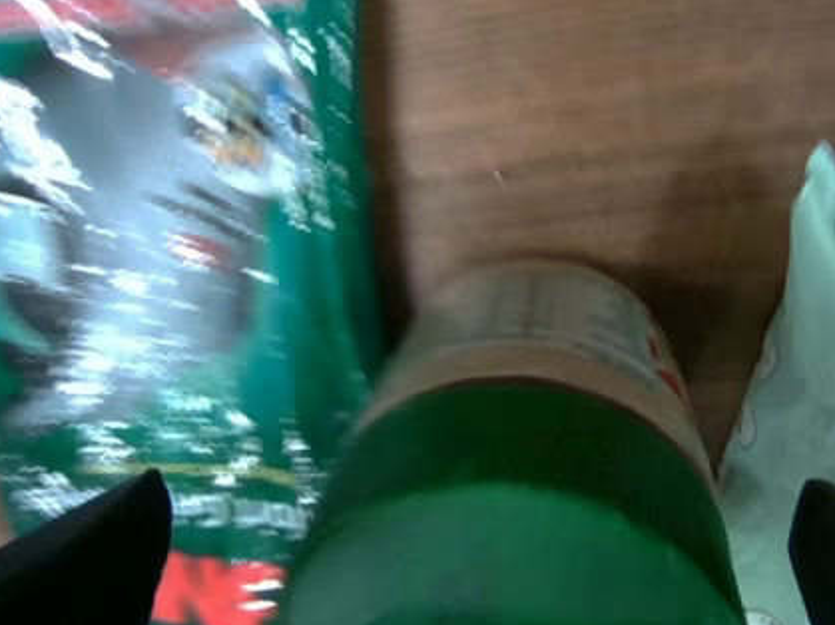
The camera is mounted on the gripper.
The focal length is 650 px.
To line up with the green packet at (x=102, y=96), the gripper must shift left.
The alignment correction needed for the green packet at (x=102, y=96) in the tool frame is 0.08 metres to the left and 0.05 metres up.
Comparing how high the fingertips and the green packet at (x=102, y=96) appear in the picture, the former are lower.
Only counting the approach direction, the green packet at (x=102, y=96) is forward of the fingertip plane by 0.06 metres.
